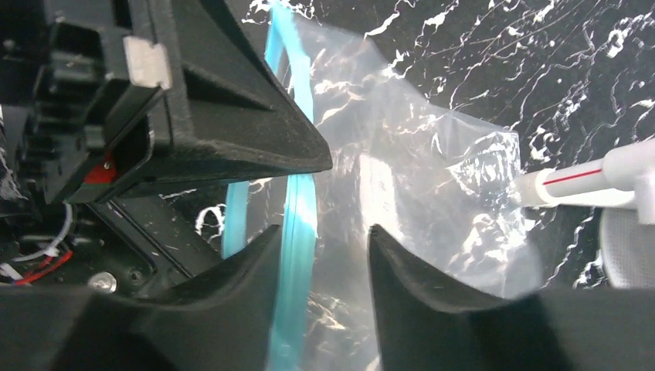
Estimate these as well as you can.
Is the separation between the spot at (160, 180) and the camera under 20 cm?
Yes
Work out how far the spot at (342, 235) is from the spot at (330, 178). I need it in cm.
5.6 cm
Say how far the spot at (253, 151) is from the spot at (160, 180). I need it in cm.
2.8 cm
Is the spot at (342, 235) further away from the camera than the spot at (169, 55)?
Yes
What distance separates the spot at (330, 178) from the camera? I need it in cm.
32.6 cm
